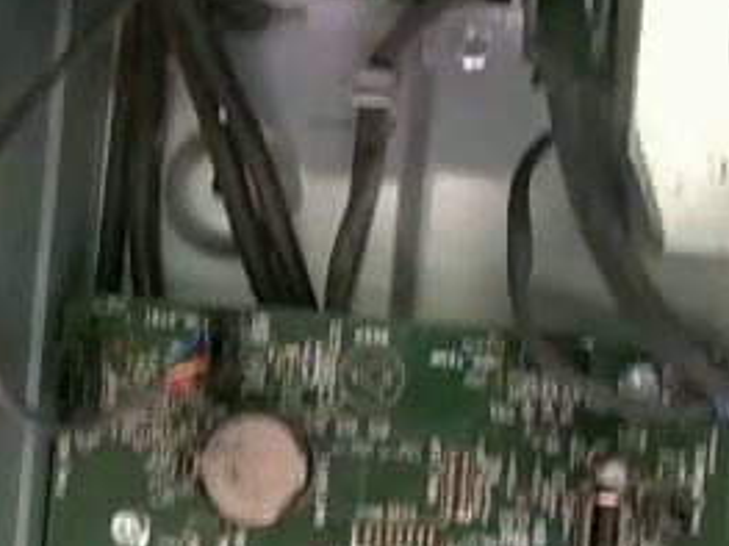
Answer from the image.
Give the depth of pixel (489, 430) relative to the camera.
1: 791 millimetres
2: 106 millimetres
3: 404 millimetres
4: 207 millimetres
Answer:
4: 207 millimetres
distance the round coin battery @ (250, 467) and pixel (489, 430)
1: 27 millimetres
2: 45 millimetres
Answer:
2: 45 millimetres
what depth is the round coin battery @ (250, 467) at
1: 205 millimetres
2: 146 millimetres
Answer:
1: 205 millimetres
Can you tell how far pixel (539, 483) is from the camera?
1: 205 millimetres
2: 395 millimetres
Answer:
1: 205 millimetres
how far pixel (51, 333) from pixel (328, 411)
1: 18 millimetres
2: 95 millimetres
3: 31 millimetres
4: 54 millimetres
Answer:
4: 54 millimetres
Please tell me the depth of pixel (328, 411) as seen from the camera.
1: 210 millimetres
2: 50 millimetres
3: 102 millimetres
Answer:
1: 210 millimetres
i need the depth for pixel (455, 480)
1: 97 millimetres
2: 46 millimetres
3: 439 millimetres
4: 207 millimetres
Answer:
4: 207 millimetres
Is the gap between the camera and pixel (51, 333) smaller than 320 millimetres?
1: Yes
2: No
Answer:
1: Yes
